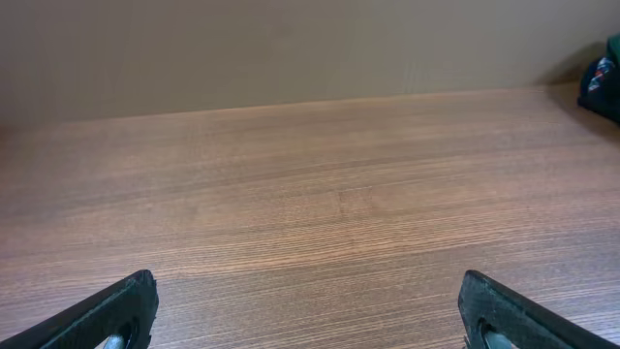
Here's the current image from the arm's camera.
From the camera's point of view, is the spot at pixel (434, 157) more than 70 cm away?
No
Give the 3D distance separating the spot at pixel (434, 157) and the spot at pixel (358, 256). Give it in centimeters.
21.0 cm
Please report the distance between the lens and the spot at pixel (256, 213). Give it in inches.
13.7 in
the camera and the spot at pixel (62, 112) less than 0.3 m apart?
No
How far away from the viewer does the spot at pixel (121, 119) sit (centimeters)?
55.8 cm
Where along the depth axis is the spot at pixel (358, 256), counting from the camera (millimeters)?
296 mm
